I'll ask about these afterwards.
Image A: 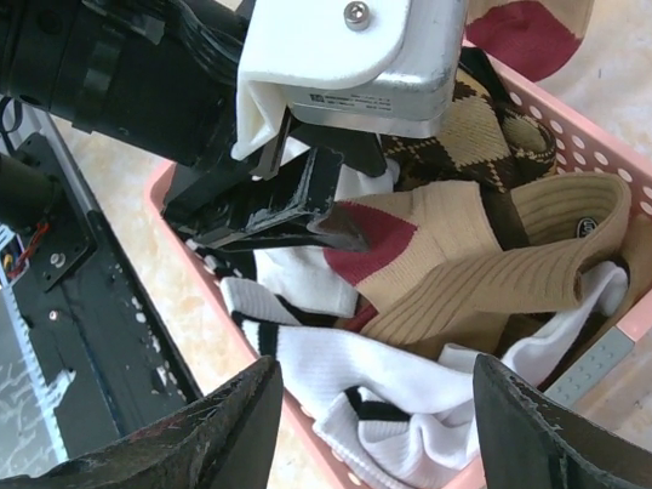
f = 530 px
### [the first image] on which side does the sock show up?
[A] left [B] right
[B] right

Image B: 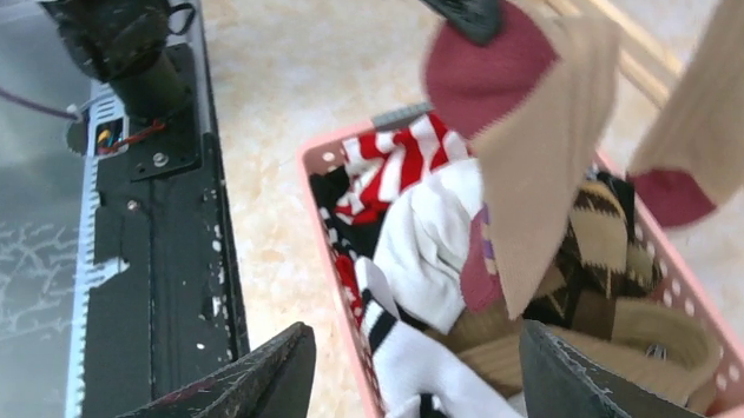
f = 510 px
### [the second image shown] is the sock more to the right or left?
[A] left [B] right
[B] right

